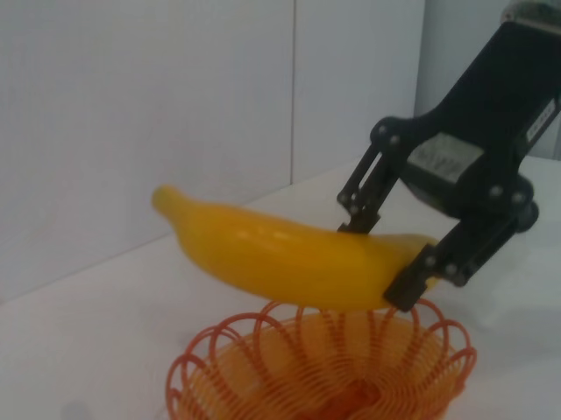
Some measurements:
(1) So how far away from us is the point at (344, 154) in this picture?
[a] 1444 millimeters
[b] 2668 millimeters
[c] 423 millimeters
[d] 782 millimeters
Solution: [d]
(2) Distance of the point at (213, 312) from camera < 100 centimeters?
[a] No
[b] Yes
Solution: [b]
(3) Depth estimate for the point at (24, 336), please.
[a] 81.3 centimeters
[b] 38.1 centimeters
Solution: [b]
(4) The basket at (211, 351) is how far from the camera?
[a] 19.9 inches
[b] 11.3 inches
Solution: [b]
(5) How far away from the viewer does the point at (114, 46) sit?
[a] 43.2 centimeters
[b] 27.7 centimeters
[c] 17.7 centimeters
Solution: [a]
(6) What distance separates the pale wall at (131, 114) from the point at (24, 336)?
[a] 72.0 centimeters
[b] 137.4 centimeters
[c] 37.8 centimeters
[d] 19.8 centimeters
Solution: [d]
